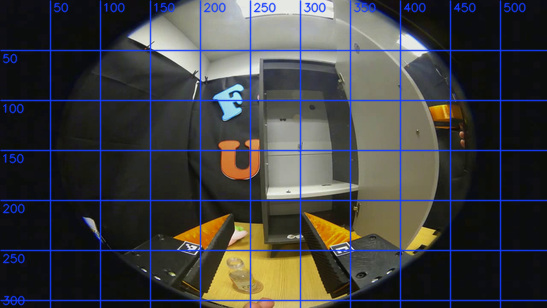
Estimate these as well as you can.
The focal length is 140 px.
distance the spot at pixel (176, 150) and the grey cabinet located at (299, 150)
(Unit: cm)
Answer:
That's roughly 83.2 cm.
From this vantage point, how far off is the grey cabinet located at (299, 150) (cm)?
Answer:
Close to 73.5 cm.
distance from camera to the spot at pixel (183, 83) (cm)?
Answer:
Its depth is about 82.2 cm.
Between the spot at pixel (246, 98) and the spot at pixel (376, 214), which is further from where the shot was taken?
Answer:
the spot at pixel (246, 98)
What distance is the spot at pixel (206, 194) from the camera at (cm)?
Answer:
It's 92.6 cm away.
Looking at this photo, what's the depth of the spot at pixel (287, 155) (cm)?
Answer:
Looks like 73.4 cm.
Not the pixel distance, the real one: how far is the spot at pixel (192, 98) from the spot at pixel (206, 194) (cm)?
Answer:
Just about 91.9 cm.
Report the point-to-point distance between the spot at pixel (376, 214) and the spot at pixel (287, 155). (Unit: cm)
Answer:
~54.3 cm
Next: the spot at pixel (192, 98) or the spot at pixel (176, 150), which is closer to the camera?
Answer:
The spot at pixel (176, 150).
